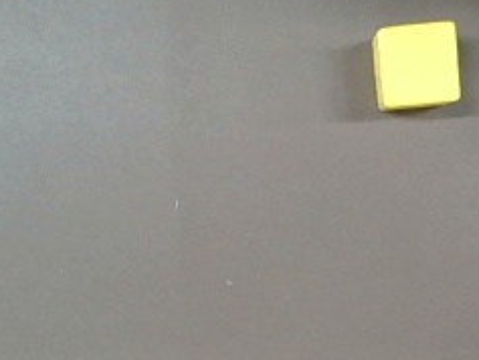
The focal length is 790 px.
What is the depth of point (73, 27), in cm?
54.3
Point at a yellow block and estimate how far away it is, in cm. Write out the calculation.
Position in the image: (415, 57)
Edge pixels: (374, 70), (457, 62)
Apparent size = √((457 − 374)² + (70 − 62)²) = 83 px
True size ≈ 5.2 cm
Distance from the camera = focal length × true size ÷ apparent size = 790 × 5.2 ÷ 83 = 49.5 cm
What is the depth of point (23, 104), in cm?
55.2
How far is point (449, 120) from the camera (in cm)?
55.2
